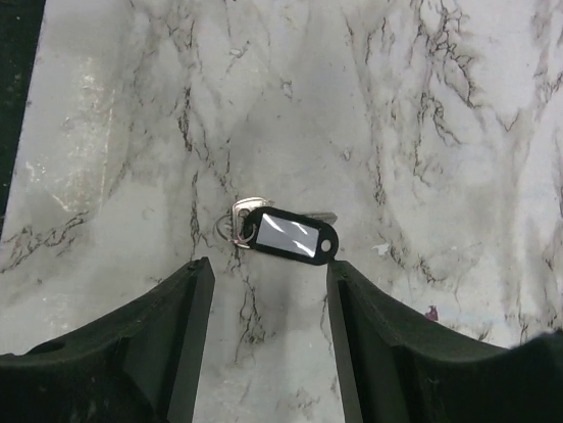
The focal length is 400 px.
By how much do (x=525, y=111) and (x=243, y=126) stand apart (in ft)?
0.568

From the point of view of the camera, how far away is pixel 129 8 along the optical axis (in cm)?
18.6

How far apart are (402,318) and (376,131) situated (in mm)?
144

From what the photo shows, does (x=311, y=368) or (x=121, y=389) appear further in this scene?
(x=311, y=368)

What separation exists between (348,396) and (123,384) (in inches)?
2.54

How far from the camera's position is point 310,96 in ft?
0.674

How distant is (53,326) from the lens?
0.552 ft

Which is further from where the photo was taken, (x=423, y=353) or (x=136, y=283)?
(x=136, y=283)

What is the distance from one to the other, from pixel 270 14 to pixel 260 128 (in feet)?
0.195

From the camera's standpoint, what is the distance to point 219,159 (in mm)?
192

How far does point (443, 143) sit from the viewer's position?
22.3 centimetres

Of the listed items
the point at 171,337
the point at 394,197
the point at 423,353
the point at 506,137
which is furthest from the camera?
the point at 506,137

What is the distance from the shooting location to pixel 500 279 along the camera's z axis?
22.7cm

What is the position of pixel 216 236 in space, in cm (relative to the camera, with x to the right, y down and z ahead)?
(-3.0, 1.2, 18.8)

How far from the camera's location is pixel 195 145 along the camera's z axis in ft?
0.620

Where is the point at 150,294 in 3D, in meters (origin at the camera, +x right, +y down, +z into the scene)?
(-0.035, 0.022, 0.107)

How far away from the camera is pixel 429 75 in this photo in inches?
8.84

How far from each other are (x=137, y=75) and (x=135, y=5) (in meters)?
0.033

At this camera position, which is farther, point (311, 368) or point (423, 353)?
point (311, 368)

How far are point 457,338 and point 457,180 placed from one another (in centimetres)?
16.7

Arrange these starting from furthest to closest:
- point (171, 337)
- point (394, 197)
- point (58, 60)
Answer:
1. point (394, 197)
2. point (58, 60)
3. point (171, 337)

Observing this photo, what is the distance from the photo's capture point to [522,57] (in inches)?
9.54

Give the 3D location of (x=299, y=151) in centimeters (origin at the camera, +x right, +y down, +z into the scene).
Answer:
(0.9, -3.0, 20.2)
